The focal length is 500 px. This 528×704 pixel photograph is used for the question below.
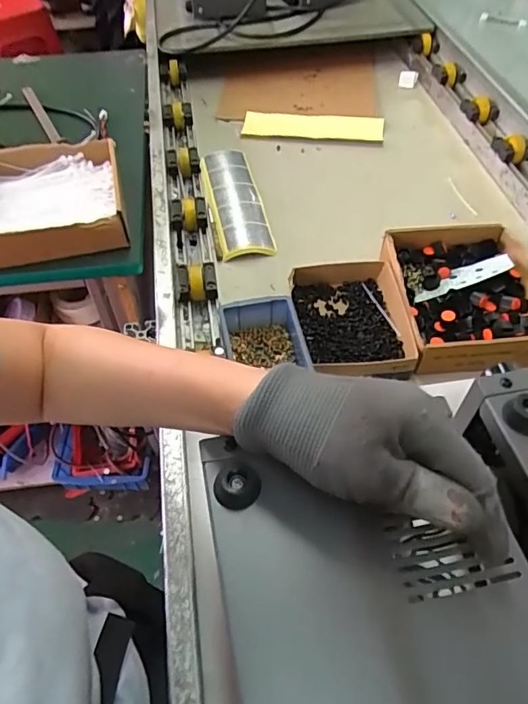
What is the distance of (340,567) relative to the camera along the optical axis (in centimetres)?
26.2

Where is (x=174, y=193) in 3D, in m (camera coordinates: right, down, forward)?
(-0.144, -0.256, 0.802)

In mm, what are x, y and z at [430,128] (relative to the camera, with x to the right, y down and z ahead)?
(338, -453, 1007)

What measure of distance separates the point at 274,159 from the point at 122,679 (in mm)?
876

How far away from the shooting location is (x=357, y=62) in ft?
3.687

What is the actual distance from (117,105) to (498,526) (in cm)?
94.1

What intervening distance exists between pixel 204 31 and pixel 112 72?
257mm

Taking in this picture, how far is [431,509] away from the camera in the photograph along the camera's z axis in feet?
0.724

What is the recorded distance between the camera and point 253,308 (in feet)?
2.119

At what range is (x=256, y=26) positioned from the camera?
1.112 meters

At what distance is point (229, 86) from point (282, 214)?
1.050 ft

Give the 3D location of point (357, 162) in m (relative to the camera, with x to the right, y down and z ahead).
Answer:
(0.185, -0.377, 0.986)

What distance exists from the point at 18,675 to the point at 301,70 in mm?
1215

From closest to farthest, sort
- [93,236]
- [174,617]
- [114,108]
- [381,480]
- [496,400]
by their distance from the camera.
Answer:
[381,480]
[496,400]
[174,617]
[93,236]
[114,108]

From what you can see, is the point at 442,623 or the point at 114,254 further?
the point at 114,254

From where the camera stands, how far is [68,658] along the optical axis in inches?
9.44

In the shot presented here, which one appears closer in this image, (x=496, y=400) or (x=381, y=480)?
(x=381, y=480)

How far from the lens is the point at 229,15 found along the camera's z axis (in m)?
1.113

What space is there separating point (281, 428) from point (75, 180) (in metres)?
0.605

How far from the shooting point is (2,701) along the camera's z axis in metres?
0.206

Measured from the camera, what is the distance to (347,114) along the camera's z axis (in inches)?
39.79

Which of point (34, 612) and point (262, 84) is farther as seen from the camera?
point (262, 84)

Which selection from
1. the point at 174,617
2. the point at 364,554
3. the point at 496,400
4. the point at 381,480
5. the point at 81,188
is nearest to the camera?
the point at 381,480
